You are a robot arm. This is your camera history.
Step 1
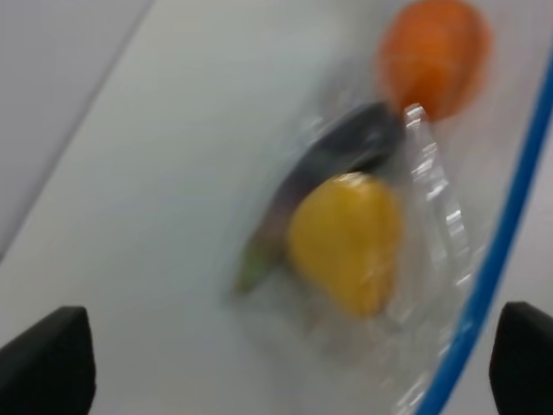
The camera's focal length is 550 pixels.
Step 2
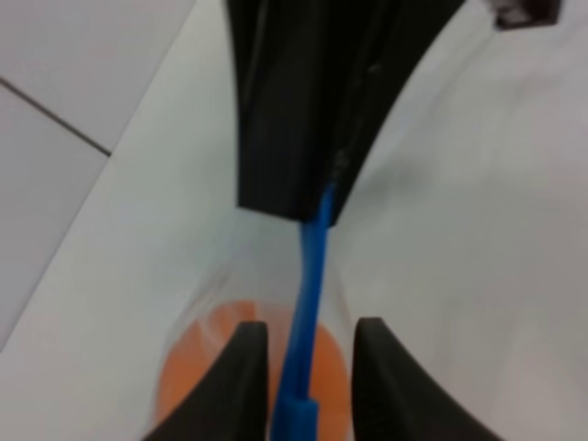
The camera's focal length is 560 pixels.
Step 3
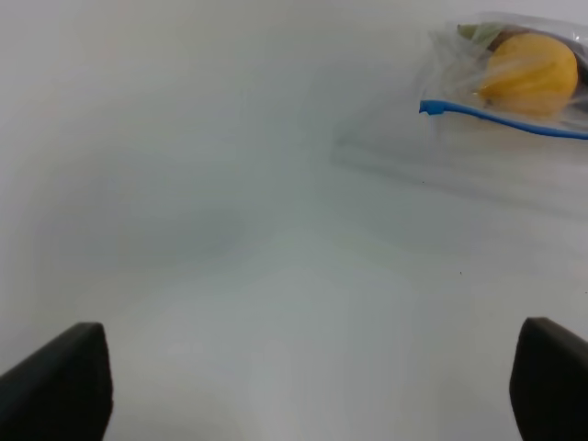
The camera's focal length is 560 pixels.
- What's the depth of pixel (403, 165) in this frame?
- 36 centimetres.
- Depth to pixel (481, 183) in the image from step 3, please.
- 36 centimetres.
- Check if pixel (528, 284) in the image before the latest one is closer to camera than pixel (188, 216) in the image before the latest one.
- Yes.
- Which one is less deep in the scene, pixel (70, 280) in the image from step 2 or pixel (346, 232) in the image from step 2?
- Pixel (346, 232) in the image from step 2.
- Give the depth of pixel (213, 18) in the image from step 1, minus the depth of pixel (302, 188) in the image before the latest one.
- 40 centimetres.
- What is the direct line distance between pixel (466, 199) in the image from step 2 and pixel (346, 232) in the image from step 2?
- 6 centimetres.
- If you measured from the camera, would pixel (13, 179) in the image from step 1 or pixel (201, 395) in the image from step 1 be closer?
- Pixel (201, 395) in the image from step 1.
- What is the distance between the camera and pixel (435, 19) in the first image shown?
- 37 centimetres.
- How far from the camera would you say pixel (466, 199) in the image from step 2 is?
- 26 centimetres.
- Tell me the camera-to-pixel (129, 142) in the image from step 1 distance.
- 49 centimetres.
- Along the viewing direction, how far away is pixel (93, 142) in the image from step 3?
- 39 centimetres.
